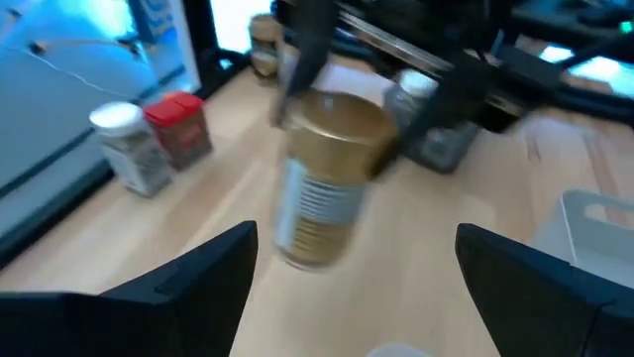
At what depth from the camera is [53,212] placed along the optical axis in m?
0.355

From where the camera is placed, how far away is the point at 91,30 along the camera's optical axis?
264.5cm

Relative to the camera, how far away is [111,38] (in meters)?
2.574

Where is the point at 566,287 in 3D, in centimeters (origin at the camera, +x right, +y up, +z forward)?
(4.9, -2.1, 6.3)

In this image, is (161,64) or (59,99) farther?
(161,64)

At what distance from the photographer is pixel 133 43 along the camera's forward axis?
8.369ft

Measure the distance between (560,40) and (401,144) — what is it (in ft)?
2.866

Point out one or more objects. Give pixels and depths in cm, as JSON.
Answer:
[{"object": "held cylinder", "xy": [326, 178], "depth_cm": 16.6}]

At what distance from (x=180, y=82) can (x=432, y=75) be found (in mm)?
2355

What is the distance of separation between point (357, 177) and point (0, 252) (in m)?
0.378

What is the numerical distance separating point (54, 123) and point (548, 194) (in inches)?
91.63

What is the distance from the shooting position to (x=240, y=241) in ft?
0.290

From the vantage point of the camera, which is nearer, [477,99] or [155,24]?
[477,99]

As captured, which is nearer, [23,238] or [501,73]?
[501,73]

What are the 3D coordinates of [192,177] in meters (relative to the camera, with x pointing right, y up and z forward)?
(-0.169, 0.006, 0.426)

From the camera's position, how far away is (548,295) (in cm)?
6.7

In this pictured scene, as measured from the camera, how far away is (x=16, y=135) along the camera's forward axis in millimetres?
1728

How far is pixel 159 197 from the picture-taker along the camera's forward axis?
0.397 m
